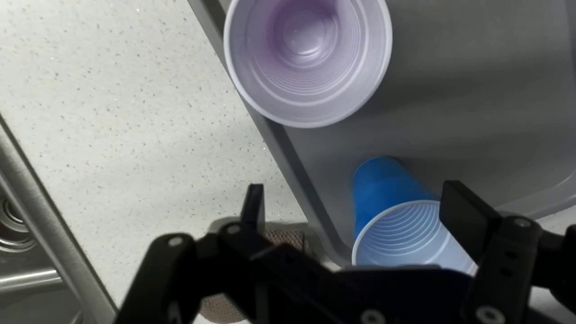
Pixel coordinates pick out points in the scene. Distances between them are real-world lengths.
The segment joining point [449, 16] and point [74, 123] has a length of 36.1 cm.
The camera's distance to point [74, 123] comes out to 32.6 cm.
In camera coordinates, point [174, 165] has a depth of 34.3 cm.
